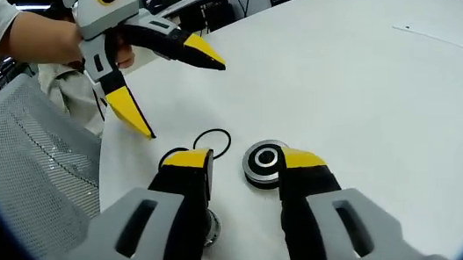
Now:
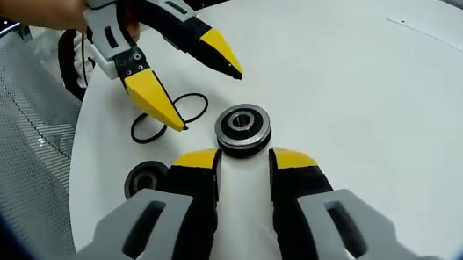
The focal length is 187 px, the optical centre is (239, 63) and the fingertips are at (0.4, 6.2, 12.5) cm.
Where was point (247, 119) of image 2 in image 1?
[271, 156]
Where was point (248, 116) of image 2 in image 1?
[272, 152]
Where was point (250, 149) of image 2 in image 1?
[274, 183]
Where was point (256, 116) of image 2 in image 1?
[278, 151]
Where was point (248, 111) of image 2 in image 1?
[271, 147]
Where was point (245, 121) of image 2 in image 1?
[270, 158]
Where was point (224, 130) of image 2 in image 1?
[251, 166]
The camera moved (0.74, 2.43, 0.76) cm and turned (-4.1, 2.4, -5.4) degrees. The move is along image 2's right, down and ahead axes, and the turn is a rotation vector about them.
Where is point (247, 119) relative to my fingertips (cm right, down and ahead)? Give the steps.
In image 1: (271, 156)
Lens distortion: too large to triangulate
Depth by eye ≈ 13.5 cm
Right of the camera ≈ 0.6 cm
Down from the camera ≈ 4.2 cm
Offset = (right, down, depth) - fingertips = (0.6, 4.2, 13.5) - (0.4, 6.2, 12.5) = (0.2, -2.0, 1.0) cm
Between the fingers? no
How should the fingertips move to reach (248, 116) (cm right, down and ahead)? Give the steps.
In image 1: (272, 152)
Lens distortion: too large to triangulate
Depth by eye ≈ 13.6 cm
Right of the camera ≈ 0.7 cm
Down from the camera ≈ 4.0 cm
Offset = (right, down, depth) - fingertips = (0.7, 4.0, 13.6) - (0.4, 6.2, 12.5) = (0.3, -2.2, 1.1) cm
Between the fingers? no
